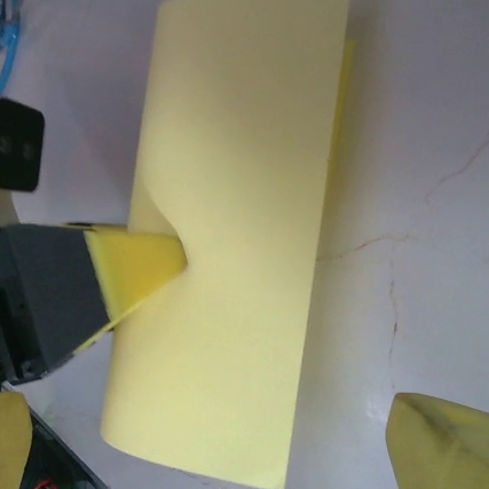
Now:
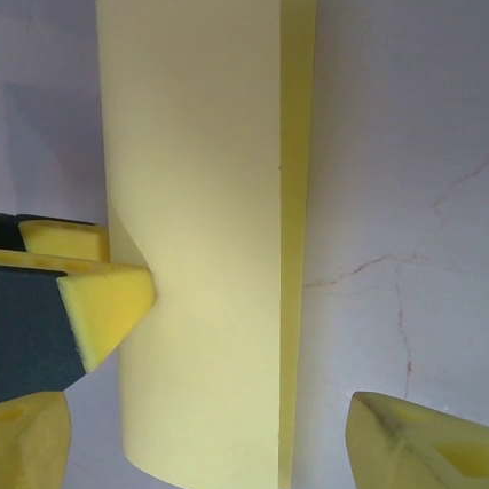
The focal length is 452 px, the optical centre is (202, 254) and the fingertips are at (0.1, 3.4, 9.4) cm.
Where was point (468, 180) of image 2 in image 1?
[454, 177]
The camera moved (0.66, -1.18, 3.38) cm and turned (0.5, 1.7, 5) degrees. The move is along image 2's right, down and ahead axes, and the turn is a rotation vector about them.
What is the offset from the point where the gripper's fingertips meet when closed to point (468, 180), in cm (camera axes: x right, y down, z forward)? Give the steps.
In image 1: (454, 177)
Lens distortion: small
Without the rotation = (454, 177) rotated by (-0.5, -1.7, -5) degrees = (429, 162)
Parallax in x = 429 - 468 = -39 px
Pixels from centre = 429 - 202 = 227 px
Depth = (focal length · move right - pixels from centre · move ahead) / parallax = (452 · 0.66 - 227 · 3.38) / (-39) = (298.32 - 767.26) / (-39) = -468.94 / (-39) = 12.0 cm
Right of the camera = (x - centre x) · depth / focal length = (468 - 202) · 12.0 / 452 = 7.1 cm
Down from the camera = (y - centre y) · depth / focal length = (180 - 254) · 12.0 / 452 = -2.0 cm
Offset = (right, down, depth) - fingertips = (7.1, -2.0, 12.0) - (0.1, 3.4, 9.4) = (7.0, -5.4, 2.6) cm
Between the fingers? no
